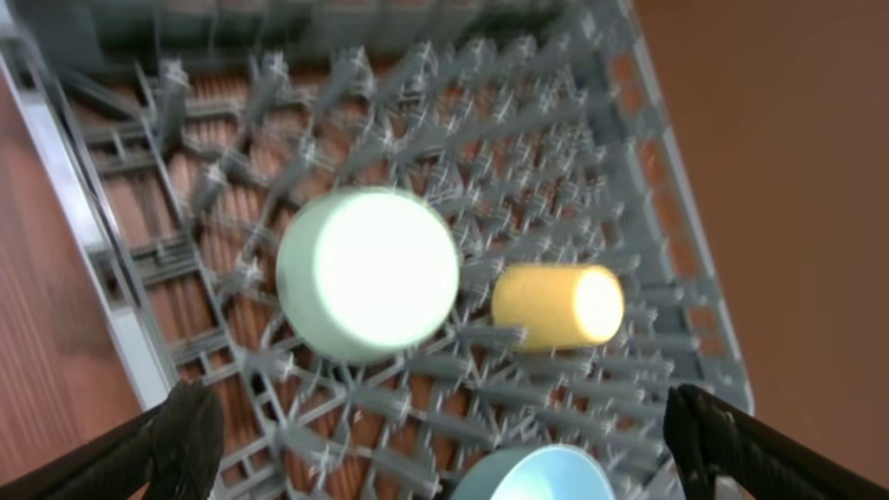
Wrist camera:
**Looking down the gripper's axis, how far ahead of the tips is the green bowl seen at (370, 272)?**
About 0.156 meters along the axis.

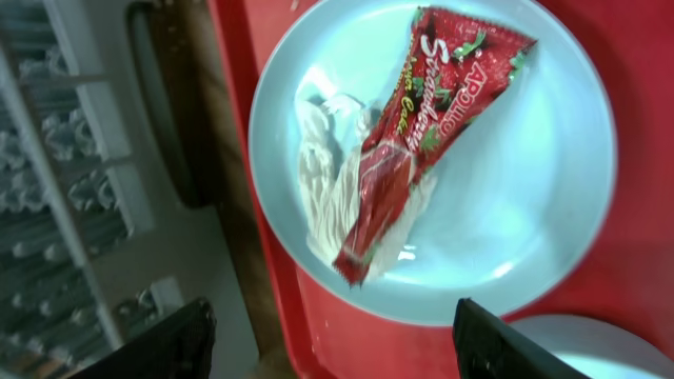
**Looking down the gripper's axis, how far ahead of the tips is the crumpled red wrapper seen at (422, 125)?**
About 0.087 meters along the axis.

